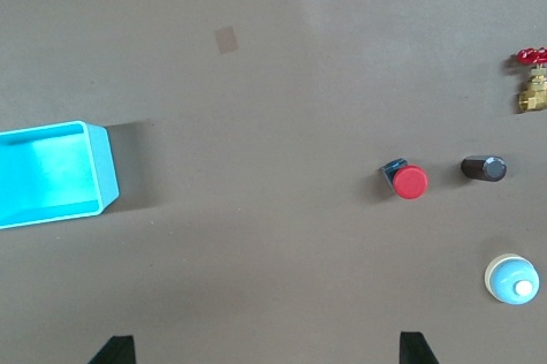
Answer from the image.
Give me the in-plane correction for aiming the gripper at the red button.
=> right 0.136 m, up 0.029 m
Still short of the red button after the jaws advance 0.2 m straight ahead?
=> yep
